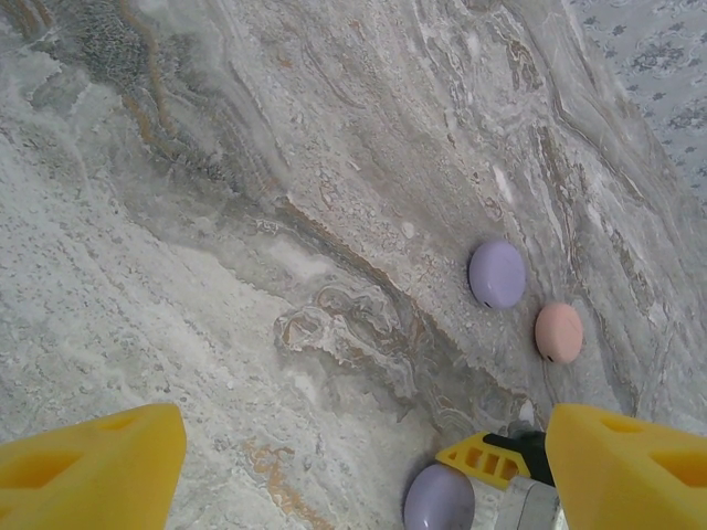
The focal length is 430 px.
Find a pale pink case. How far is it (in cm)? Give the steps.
Position in the image: (559, 332)
Edges: (558, 301), (558, 362)
Size in pixels = 362 - 301 = 61 px
True size ~ 4.7 cm
Distance from the camera = focal length * true size / size in pixels = 430 * 4.7 / 61 = 33.1 cm
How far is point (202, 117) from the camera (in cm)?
19.8
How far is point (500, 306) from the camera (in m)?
0.298
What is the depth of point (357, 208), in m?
0.248
